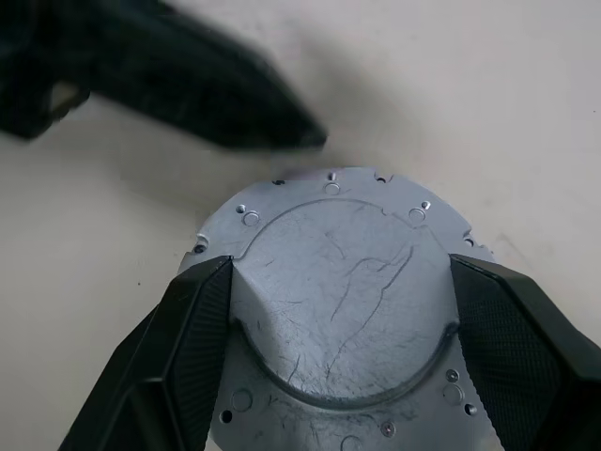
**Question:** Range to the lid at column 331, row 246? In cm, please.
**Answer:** The camera is 10.1cm from the lid at column 331, row 246.

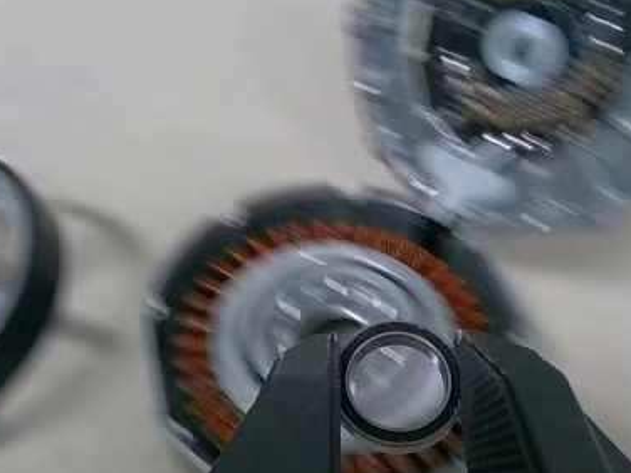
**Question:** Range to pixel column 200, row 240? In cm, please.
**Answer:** The camera is 17.3cm from pixel column 200, row 240.

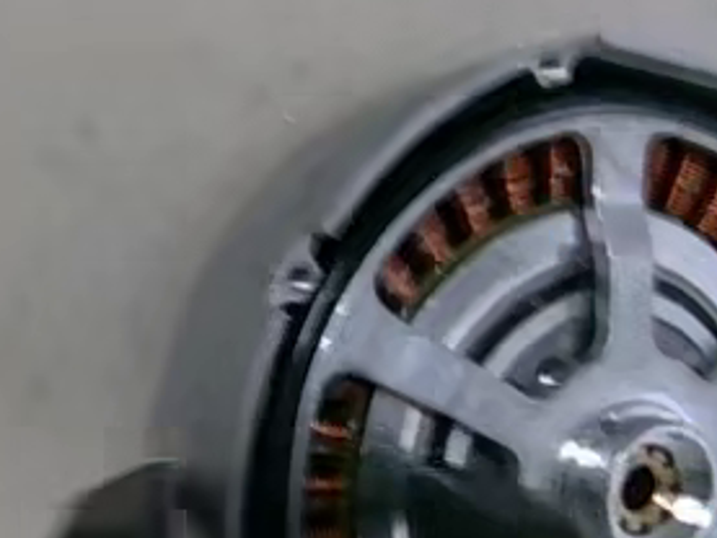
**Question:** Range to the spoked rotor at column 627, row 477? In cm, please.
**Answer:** The camera is 11.6cm from the spoked rotor at column 627, row 477.

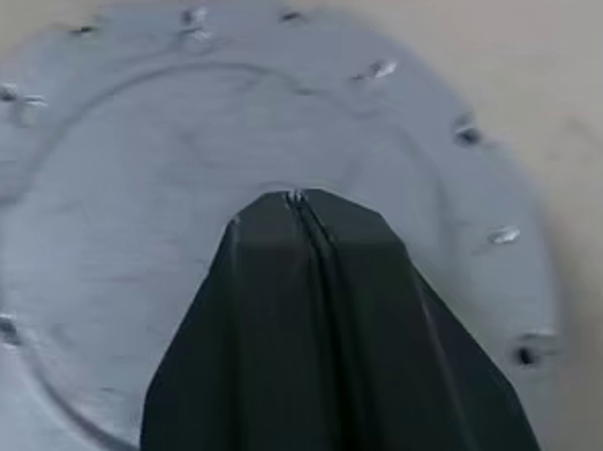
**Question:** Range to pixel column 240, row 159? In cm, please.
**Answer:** The camera is 10.5cm from pixel column 240, row 159.

